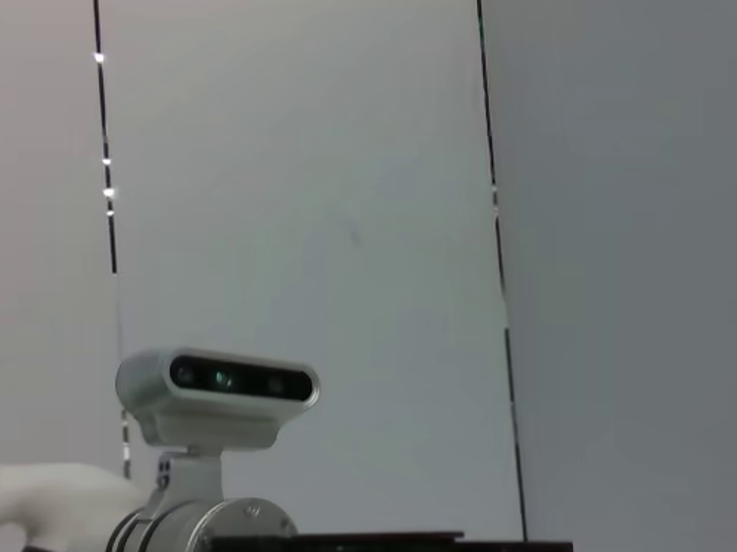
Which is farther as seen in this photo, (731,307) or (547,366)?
(547,366)

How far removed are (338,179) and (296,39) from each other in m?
0.15

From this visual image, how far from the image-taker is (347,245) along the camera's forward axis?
926mm

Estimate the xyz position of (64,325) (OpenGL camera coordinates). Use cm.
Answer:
(-27.6, -4.5, -83.1)

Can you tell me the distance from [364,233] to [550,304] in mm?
206

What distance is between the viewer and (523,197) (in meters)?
0.94

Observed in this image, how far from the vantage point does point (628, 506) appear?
0.80 meters

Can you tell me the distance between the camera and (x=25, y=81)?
33.15 inches

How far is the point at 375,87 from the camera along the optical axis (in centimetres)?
95.9

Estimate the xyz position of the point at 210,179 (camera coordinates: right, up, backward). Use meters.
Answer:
(-0.154, 0.094, -0.886)

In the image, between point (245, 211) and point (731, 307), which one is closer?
point (731, 307)

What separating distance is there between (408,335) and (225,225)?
221 millimetres

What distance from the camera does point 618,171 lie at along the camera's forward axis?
80.2 cm

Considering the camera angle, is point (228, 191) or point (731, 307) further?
point (228, 191)

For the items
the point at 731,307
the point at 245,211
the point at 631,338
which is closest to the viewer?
the point at 731,307

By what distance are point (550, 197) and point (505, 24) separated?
21.0 cm

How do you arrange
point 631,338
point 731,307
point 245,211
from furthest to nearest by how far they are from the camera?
1. point 245,211
2. point 631,338
3. point 731,307

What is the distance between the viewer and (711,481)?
70.8 centimetres

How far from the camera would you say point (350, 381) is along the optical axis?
913 millimetres

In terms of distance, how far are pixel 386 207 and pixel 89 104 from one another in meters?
0.30

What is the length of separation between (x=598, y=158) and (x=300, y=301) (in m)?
0.32

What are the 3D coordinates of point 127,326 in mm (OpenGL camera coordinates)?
(-225, -48, -849)

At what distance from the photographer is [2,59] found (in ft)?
2.75
